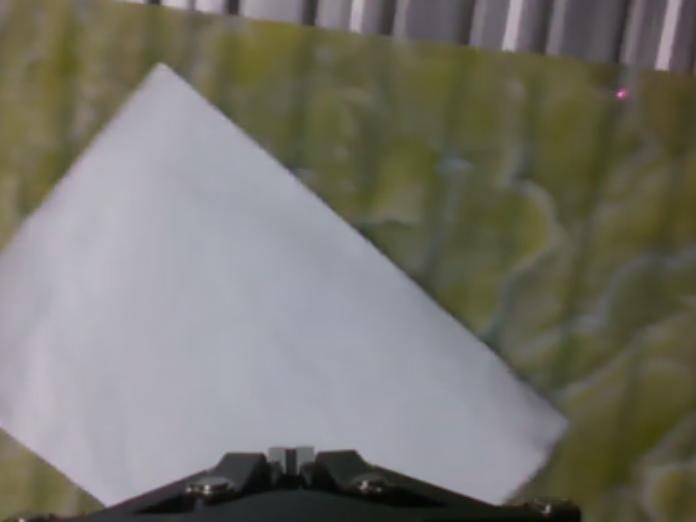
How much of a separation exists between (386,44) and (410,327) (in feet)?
0.492

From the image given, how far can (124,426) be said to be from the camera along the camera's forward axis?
1.489 feet

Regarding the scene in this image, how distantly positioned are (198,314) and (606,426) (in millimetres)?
229

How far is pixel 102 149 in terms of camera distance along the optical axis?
430 millimetres

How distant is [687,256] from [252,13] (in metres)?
0.260

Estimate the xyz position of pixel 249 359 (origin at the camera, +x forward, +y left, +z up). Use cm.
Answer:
(44.7, 5.4, -5.4)

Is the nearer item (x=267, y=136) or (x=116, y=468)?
(x=267, y=136)

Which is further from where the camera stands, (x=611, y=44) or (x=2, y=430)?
(x=2, y=430)

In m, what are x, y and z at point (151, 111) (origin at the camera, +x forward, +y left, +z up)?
(0.426, 0.104, 0.079)

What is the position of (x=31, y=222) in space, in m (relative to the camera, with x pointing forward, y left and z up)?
(0.436, 0.171, 0.021)

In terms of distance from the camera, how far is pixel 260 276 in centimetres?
44.0

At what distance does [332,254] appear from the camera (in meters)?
0.438

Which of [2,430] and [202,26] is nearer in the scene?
[202,26]

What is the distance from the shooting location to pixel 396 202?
1.427 feet

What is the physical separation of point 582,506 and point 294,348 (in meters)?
0.180

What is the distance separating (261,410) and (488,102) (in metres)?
0.205

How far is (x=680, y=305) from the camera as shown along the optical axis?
444mm

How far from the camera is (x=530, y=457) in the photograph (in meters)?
0.455

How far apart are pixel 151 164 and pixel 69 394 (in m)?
0.137

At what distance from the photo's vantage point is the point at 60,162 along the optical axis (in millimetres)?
431

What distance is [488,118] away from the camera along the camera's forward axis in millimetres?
428
